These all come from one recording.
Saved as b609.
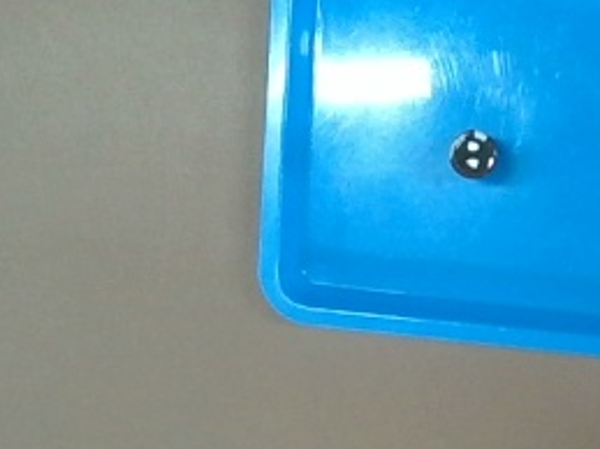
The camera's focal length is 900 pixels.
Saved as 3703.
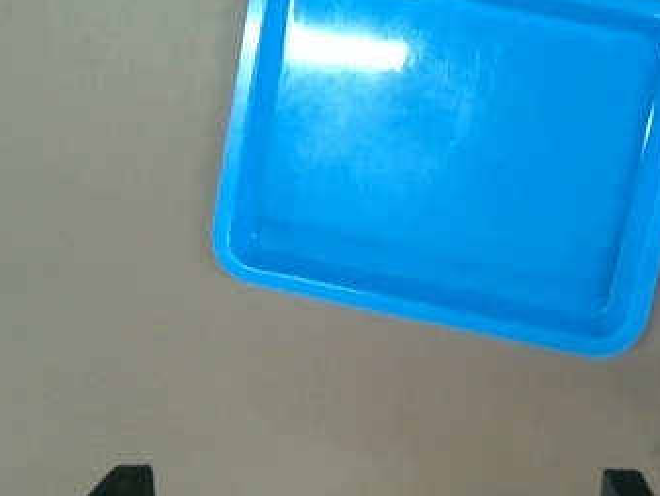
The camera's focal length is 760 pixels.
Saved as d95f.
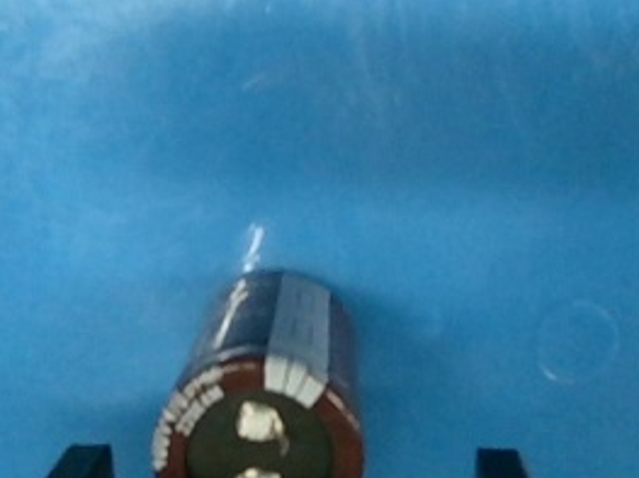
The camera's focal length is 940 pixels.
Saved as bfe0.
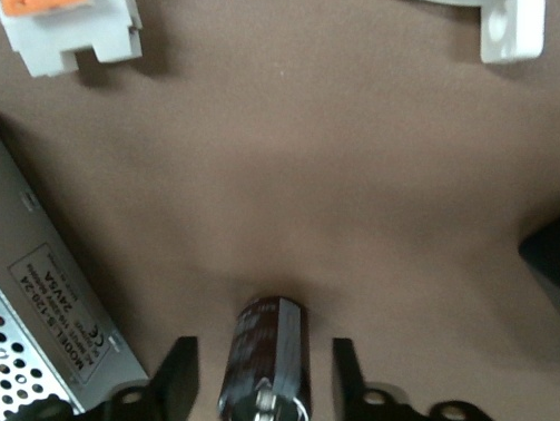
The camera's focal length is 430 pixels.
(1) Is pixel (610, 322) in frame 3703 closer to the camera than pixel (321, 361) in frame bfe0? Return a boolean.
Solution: False
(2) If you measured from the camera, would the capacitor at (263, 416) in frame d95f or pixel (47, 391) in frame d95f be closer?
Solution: capacitor at (263, 416) in frame d95f
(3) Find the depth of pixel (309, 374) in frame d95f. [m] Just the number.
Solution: 0.136
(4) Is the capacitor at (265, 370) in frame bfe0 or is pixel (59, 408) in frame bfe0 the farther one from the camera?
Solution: capacitor at (265, 370) in frame bfe0
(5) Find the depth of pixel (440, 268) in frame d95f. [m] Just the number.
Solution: 0.178
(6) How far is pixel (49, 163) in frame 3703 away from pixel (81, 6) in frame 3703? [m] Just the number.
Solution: 0.127
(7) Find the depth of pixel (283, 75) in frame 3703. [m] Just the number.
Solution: 0.591
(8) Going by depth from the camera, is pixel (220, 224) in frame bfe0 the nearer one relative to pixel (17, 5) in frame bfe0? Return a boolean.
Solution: False
